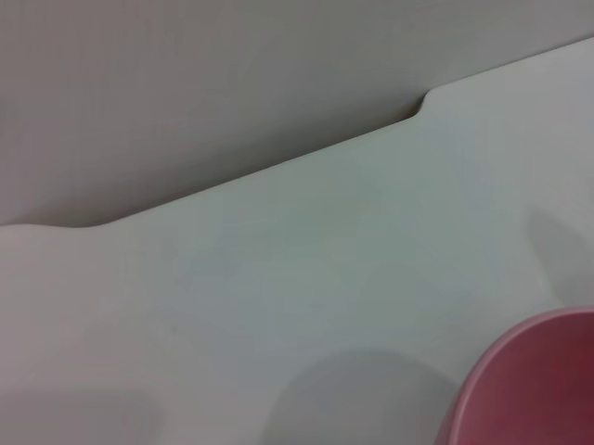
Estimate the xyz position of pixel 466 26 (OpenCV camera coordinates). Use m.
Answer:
(0.159, -0.181, 0.519)

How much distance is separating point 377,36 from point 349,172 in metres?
0.108

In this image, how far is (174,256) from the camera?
367 millimetres

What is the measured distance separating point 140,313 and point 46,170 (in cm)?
10.3

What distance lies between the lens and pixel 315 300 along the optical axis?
370mm

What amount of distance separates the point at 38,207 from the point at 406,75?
332 millimetres

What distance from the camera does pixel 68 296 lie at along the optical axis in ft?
1.089

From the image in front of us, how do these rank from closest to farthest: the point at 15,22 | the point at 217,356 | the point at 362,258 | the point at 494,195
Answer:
the point at 15,22
the point at 217,356
the point at 362,258
the point at 494,195

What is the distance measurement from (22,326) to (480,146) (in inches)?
15.97

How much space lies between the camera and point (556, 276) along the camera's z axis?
43.7 centimetres

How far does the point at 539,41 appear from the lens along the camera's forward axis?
644 millimetres

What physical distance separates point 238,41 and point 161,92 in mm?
59

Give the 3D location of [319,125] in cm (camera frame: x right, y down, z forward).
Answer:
(2.5, -8.6, 48.9)

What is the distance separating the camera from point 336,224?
419 mm

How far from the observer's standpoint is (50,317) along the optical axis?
0.321 metres

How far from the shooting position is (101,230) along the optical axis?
36.8cm

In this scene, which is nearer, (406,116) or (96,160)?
(96,160)

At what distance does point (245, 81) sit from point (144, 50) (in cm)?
8.6

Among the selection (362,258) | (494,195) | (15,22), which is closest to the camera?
(15,22)

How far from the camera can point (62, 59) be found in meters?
0.294

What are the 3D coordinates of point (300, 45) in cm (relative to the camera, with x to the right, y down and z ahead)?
(0.7, -12.6, 39.8)

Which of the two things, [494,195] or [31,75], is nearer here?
[31,75]
